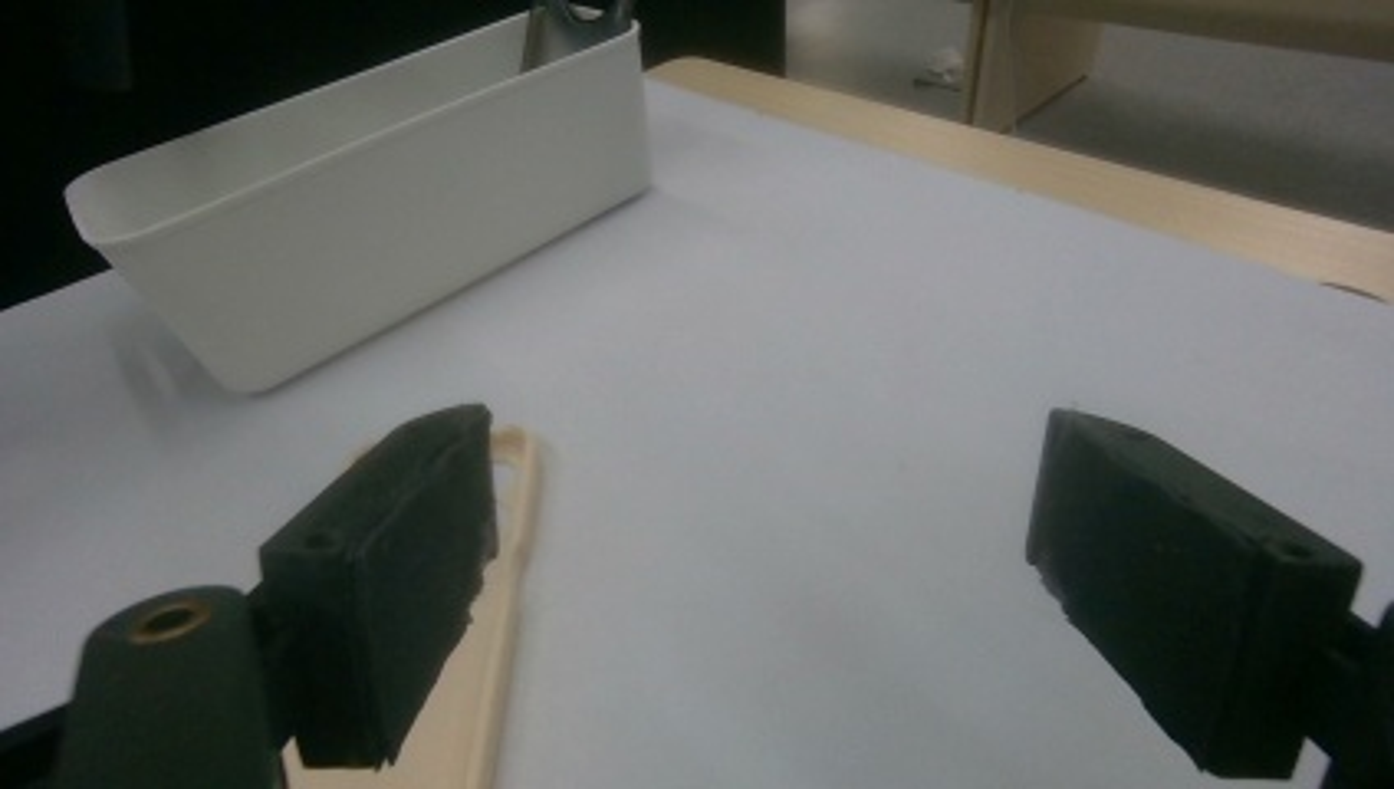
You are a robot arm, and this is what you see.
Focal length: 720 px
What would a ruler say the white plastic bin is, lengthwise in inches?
10.0
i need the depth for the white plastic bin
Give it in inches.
12.2
